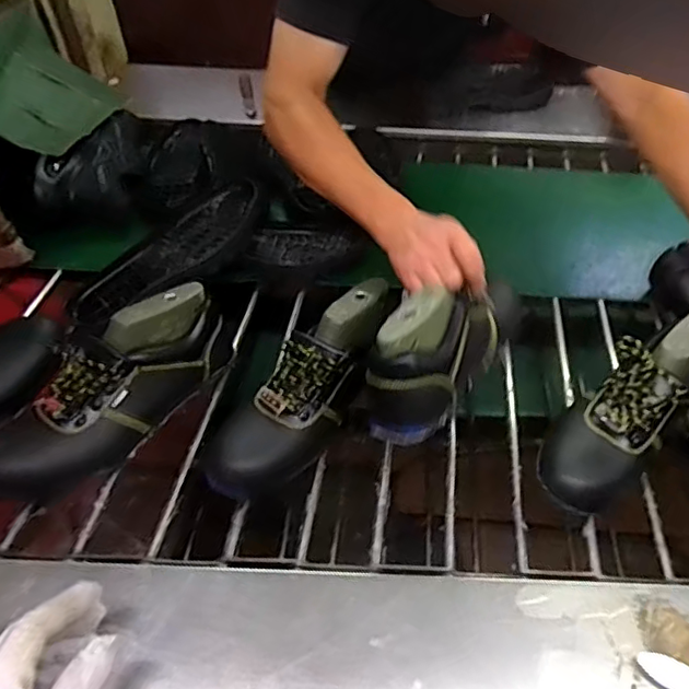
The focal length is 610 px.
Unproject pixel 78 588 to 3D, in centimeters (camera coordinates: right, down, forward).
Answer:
(-19.5, 18.0, 51.6)

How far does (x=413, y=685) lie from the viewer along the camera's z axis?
1.652 ft

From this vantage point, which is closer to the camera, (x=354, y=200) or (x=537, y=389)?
(x=354, y=200)

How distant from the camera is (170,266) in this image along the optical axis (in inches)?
33.22

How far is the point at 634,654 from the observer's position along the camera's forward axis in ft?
1.630

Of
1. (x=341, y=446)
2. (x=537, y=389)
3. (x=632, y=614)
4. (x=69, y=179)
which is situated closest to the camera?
(x=632, y=614)

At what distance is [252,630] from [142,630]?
0.281 feet

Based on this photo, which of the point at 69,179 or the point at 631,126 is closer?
the point at 631,126

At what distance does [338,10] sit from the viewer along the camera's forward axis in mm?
770

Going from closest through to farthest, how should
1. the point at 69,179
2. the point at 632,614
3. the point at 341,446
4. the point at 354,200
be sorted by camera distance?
the point at 632,614, the point at 354,200, the point at 69,179, the point at 341,446

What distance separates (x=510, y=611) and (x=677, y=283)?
18.87 inches

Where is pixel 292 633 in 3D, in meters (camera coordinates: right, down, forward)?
(-0.037, 0.232, 0.536)

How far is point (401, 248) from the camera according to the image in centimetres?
64.8

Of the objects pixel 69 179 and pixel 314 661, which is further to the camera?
pixel 69 179

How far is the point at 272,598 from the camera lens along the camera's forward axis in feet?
1.831

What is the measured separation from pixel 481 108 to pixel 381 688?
0.999 metres

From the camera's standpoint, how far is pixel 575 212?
99.3 centimetres

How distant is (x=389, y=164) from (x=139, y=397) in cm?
60.6

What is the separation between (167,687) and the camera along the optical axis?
0.523m

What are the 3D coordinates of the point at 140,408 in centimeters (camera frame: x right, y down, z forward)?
(-21.0, 6.3, 69.5)

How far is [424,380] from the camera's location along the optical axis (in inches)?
22.87

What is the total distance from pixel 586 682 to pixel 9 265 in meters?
0.849

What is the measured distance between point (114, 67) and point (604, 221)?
3.295ft
